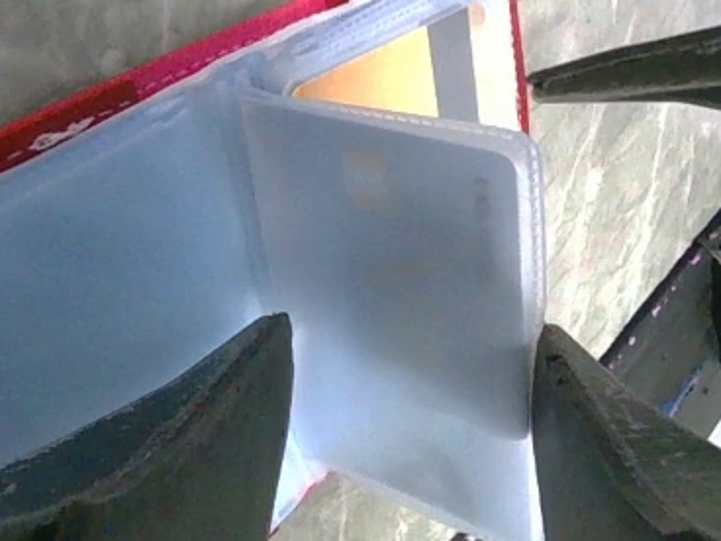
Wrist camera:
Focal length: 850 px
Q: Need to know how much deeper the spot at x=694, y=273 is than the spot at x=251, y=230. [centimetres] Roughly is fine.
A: 21cm
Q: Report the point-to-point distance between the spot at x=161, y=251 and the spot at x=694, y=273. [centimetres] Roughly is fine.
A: 28cm
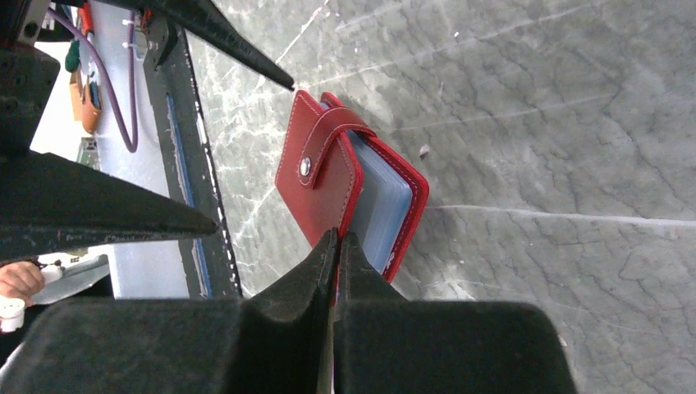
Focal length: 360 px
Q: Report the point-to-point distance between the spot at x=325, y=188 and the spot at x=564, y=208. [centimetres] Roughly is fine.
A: 10cm
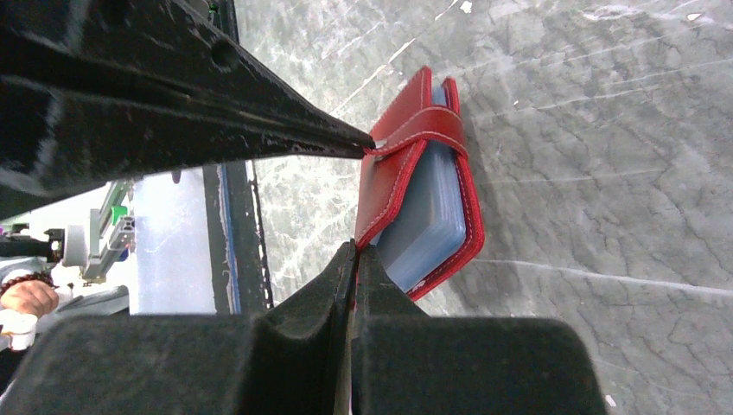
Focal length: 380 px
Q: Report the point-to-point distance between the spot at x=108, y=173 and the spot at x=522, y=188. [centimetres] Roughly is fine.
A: 16cm
